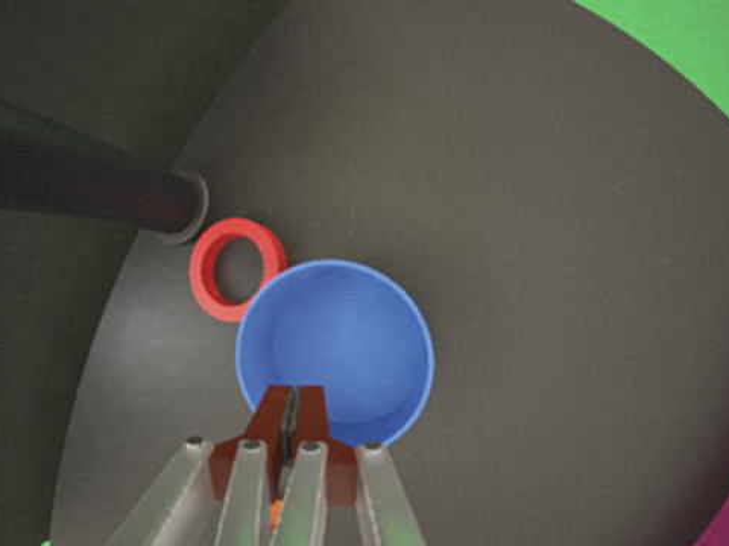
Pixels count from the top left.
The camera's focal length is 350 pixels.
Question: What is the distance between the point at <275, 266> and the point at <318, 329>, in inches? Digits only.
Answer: 2.9

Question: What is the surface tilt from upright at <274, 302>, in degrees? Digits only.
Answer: 3

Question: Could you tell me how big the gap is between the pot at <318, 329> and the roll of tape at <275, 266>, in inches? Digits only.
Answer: 0.3

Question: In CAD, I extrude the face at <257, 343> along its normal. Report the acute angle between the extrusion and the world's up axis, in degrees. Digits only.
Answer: 88

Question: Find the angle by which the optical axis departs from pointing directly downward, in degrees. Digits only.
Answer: 9

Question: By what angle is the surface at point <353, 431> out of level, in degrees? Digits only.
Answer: 86

